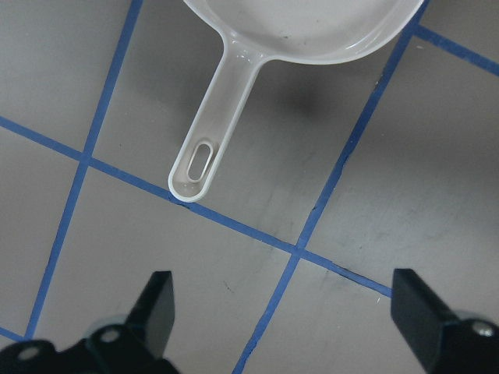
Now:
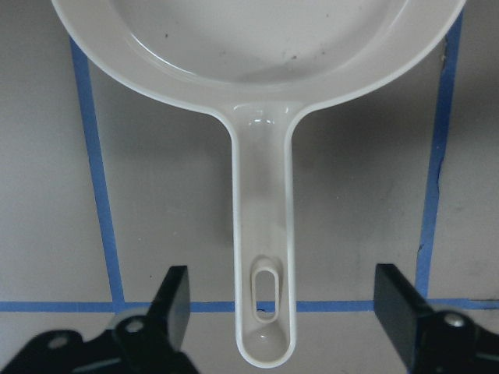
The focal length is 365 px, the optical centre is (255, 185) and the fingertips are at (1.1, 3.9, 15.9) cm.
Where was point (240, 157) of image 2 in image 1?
[222, 70]
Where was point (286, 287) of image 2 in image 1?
[213, 162]
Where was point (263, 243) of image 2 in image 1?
[211, 131]
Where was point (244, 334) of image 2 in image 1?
[174, 179]
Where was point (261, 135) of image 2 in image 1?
[241, 65]
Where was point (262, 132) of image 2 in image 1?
[242, 64]
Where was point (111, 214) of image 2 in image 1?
[114, 86]
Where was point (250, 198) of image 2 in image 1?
[216, 98]
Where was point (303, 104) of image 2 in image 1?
[274, 55]
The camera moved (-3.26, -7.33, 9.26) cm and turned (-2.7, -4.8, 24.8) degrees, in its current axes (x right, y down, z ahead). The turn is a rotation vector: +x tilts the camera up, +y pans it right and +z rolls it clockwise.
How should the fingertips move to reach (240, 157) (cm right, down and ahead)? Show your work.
In image 1: (222, 70)
Lens distortion: small
Corrected for the turn = (222, 70) rotated by (2.7, 4.8, -24.8) degrees = (202, 71)
Shift in y = 71 − 157 = -86 px
Pixels from centre = 71 − 185 = -114 px
Depth = (focal length × move down − pixels from centre × move ahead) ÷ shift = (365 × (-7.33) − (-114) × 9.26) ÷ (-86) = (-2675.45 − (-1055.64)) ÷ (-86) = -1619.81 ÷ (-86) = 18.8 cm
Right of the camera = (x − centre x) × depth ÷ focal length = (240 − 255) × 18.8 ÷ 365 = -0.8 cm
Down from the camera = (y − centre y) × depth ÷ focal length = (157 − 185) × 18.8 ÷ 365 = -1.4 cm
Offset = (right, down, depth) − fingertips = (-0.8, -1.4, 18.8) − (1.1, 3.9, 15.9) = (-1.9, -5.3, 2.9) cm
Between the fingers? no
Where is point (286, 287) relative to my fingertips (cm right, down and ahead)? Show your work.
In image 1: (213, 162)
Lens distortion: small
Corrected for the turn = (213, 162) rotated by (2.7, 4.8, -24.8) degrees = (233, 159)
Shift in y = 159 − 287 = -128 px
Pixels from centre = 159 − 185 = -26 px
Depth = (focal length × move down − pixels from centre × move ahead) ÷ shift = (365 × (-7.33) − (-26) × 9.26) ÷ (-128) = (-2675.45 − (-240.76)) ÷ (-128) = -2434.69 ÷ (-128) = 19.0 cm
Right of the camera = (x − centre x) × depth ÷ focal length = (286 − 255) × 19.0 ÷ 365 = 1.6 cm
Down from the camera = (y − centre y) × depth ÷ focal length = (287 − 185) × 19.0 ÷ 365 = 5.3 cm
Offset = (right, down, depth) − fingertips = (1.6, 5.3, 19.0) − (1.1, 3.9, 15.9) = (0.5, 1.4, 3.1) cm
Between the fingers? no
